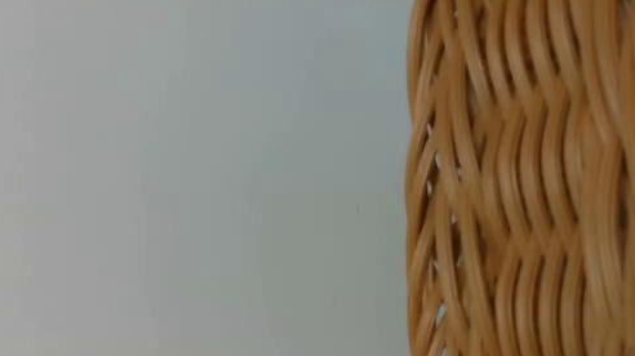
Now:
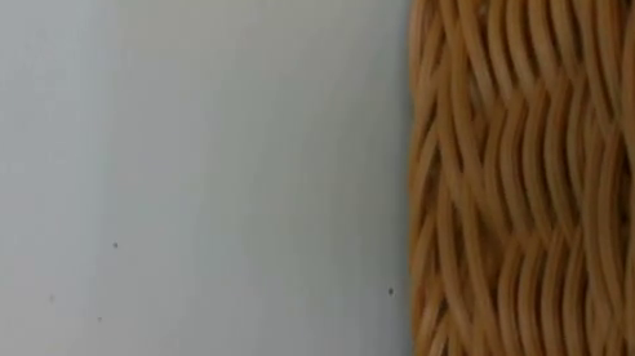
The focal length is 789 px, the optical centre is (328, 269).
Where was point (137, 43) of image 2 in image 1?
out of view
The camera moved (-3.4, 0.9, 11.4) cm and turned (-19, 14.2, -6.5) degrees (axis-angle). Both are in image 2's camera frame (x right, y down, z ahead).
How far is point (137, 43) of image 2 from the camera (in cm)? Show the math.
Match in image 1: out of view, so can't triangulate
Depth by eye ≈ 14.2 cm
